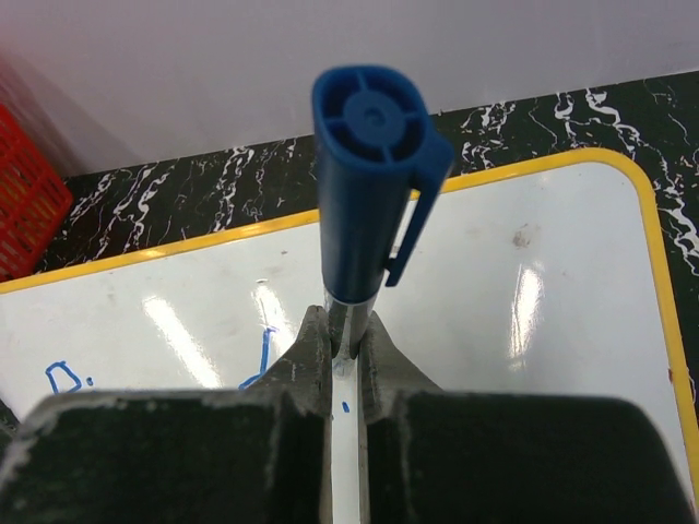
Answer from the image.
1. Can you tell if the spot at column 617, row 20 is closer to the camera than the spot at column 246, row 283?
Nope.
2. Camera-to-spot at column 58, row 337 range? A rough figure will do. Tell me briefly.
Depth: 224 millimetres.
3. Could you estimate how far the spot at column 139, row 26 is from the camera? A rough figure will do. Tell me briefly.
Maybe 499 millimetres.
